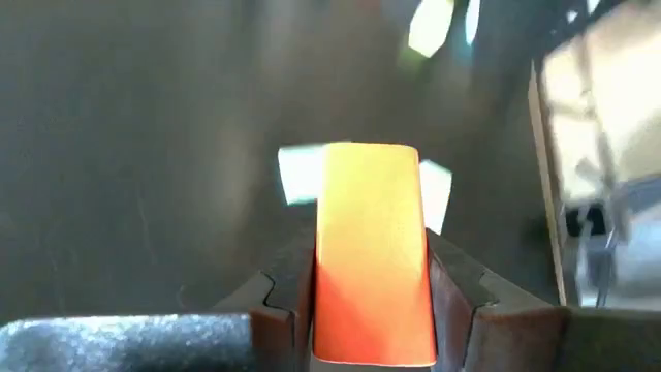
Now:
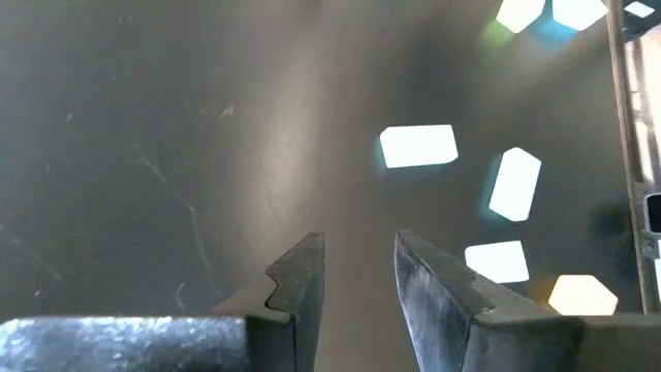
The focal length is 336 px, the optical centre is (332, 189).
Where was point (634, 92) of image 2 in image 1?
[551, 109]
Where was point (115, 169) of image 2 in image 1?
out of view
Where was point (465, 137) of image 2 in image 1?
hidden
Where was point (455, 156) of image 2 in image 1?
hidden
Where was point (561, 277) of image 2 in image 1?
hidden
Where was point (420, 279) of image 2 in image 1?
on the gripper
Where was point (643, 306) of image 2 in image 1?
hidden
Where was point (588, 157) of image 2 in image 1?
[507, 177]
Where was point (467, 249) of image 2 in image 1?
hidden
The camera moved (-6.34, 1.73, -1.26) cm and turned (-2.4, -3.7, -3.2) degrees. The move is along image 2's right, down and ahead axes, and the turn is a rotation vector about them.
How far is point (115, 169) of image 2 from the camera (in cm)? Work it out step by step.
In image 1: out of view, so can't triangulate
Depth by eye ≈ 21.8 cm
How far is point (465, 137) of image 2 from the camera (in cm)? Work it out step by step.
In image 1: hidden, so can't triangulate
Depth by eye ≈ 30.8 cm
